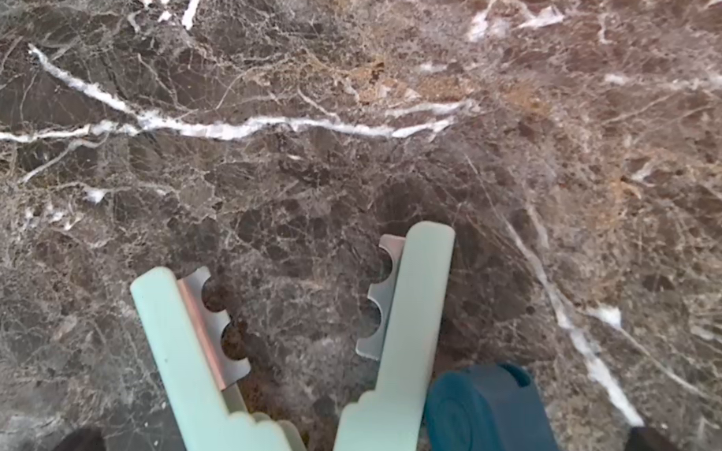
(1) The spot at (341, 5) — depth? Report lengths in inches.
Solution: I'd estimate 10.0 inches.
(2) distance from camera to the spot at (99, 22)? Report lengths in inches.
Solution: Looks like 10.8 inches.
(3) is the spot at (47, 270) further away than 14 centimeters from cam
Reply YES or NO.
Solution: YES.
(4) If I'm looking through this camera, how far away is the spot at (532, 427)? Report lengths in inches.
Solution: About 6.5 inches from the camera.
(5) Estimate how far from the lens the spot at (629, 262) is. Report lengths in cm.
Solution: The camera is 20.3 centimeters from the spot at (629, 262).
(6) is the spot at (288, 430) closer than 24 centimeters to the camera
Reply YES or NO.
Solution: YES.
